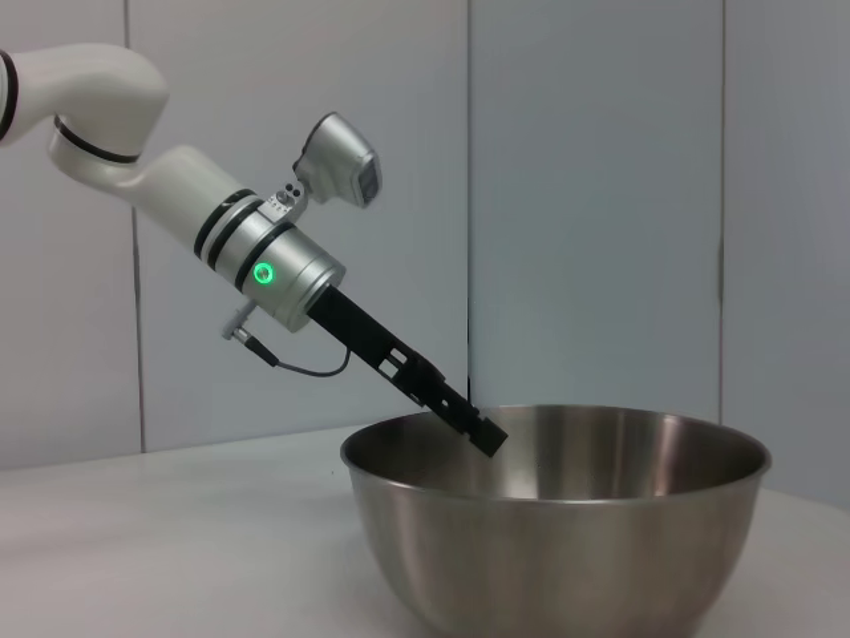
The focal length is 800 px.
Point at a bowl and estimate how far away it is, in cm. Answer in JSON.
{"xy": [603, 525], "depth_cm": 32.0}
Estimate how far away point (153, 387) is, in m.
0.802
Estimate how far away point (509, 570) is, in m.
0.331
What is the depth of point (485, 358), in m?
0.998
